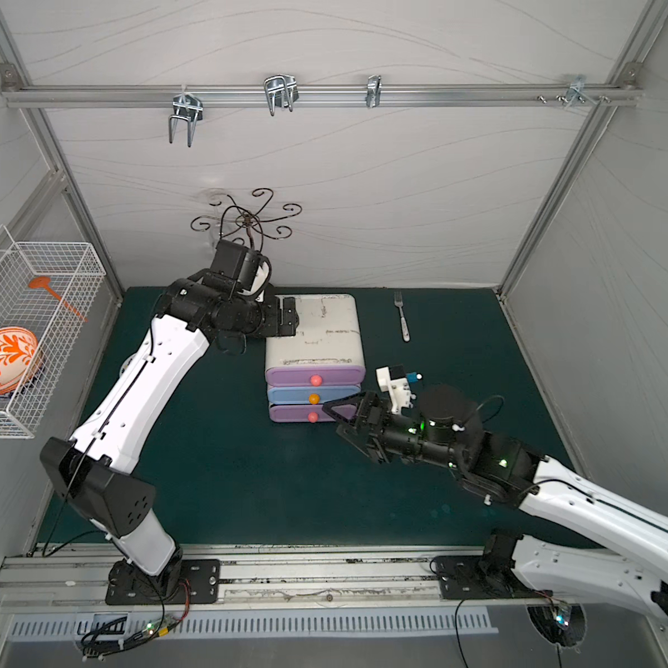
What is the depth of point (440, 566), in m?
0.766
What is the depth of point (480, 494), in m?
0.517
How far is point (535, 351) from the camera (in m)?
1.150
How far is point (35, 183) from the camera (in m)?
0.883
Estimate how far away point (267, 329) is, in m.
0.665
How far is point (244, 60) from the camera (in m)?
0.796
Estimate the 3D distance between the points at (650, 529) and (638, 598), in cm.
12.3
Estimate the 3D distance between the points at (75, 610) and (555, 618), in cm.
85.0
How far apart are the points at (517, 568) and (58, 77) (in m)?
1.207
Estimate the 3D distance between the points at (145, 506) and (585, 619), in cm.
79.2
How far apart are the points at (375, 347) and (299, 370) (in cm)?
16.9
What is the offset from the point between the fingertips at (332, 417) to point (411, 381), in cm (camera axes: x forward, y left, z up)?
-1.6, -12.6, 6.3
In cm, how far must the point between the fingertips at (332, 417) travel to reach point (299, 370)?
14.8
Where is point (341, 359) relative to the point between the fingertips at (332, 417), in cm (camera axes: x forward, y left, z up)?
12.2, -2.9, 8.7
